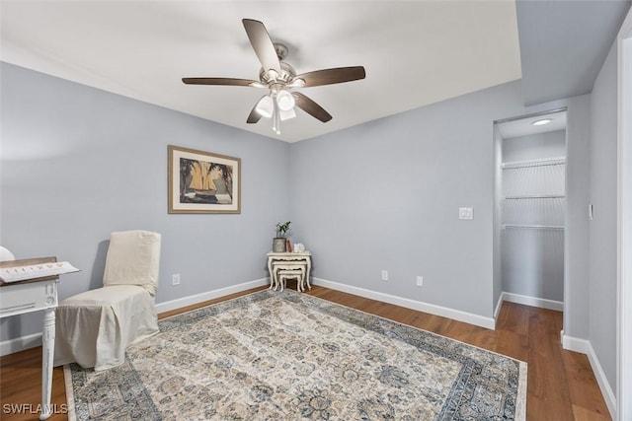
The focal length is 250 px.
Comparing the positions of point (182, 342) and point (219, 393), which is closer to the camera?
point (219, 393)

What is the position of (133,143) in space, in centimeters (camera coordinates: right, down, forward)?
(-197, -72, 268)

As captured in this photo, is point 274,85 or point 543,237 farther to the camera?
point 543,237

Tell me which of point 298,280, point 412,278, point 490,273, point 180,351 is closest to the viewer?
point 180,351

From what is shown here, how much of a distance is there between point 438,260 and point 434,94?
1.79m

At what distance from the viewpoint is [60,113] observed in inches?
89.3

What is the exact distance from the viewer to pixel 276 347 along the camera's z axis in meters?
2.12

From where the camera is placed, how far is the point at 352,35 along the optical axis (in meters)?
1.73

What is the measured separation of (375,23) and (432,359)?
2.46 meters

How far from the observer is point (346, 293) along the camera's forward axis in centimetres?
357

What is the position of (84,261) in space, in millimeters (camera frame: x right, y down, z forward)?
(-2217, 492, 2375)

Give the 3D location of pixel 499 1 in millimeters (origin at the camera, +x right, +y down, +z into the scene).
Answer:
(1066, -1219, 1444)

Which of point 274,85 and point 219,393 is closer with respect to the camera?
point 219,393

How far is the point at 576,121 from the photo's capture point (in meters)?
2.06

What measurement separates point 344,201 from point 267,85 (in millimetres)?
2088

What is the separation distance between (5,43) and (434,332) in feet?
13.8

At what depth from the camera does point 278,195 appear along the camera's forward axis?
4.21 meters

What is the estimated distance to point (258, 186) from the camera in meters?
3.88

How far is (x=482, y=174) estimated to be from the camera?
249 cm

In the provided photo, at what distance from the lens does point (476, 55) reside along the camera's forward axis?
6.38ft

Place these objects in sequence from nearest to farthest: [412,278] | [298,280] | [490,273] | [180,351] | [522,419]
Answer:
[522,419], [180,351], [490,273], [412,278], [298,280]

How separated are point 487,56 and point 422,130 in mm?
970

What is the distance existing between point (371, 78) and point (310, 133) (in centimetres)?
169
